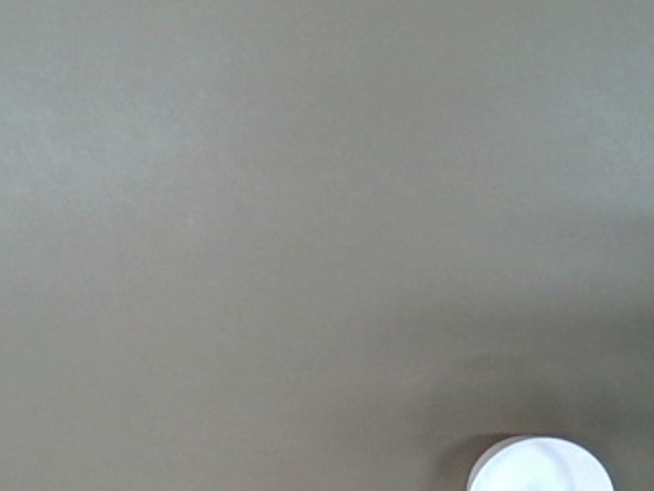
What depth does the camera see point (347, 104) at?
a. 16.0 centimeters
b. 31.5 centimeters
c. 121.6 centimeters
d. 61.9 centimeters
d
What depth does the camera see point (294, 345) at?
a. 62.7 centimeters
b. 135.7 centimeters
a
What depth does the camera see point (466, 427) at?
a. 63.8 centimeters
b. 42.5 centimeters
a
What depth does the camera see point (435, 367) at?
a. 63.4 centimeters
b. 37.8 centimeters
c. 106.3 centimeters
a
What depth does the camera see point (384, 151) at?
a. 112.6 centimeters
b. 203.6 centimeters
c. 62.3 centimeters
c
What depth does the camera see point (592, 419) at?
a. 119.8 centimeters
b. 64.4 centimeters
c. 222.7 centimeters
b
